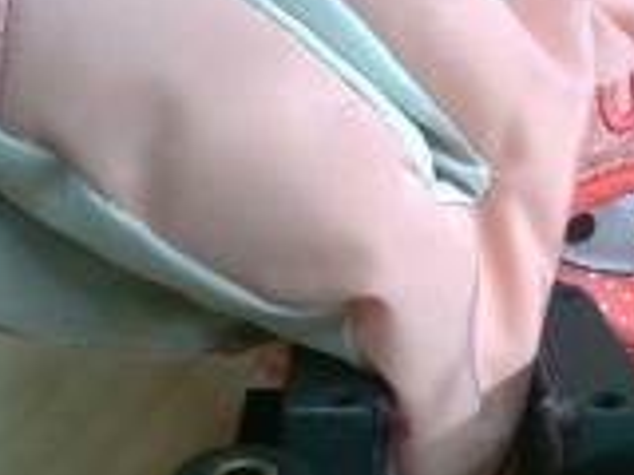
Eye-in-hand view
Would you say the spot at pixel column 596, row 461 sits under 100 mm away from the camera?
Yes

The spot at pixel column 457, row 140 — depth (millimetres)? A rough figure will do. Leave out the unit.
80

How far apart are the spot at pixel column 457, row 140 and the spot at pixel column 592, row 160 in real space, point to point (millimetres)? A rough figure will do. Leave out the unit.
22

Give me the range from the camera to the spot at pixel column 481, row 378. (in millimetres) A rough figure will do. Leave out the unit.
83

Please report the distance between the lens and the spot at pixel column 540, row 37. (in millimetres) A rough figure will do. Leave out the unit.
85

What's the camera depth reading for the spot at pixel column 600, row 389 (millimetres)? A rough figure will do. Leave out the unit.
75

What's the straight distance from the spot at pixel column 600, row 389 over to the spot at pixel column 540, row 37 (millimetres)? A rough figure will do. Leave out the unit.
35

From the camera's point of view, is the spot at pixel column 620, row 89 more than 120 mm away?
No

